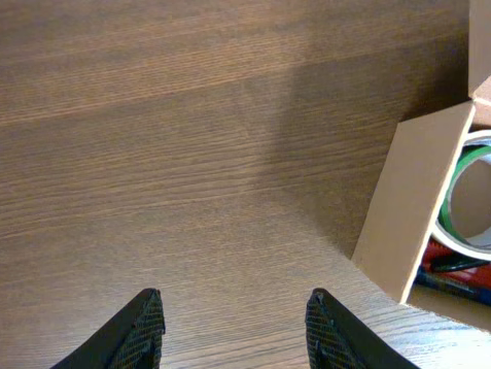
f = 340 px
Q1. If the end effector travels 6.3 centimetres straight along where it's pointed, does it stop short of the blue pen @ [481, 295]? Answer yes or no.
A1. yes

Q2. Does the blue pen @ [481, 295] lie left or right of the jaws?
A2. right

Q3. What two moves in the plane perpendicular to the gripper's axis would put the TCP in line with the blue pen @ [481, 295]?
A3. right: 21.6 centimetres, down: 14.4 centimetres

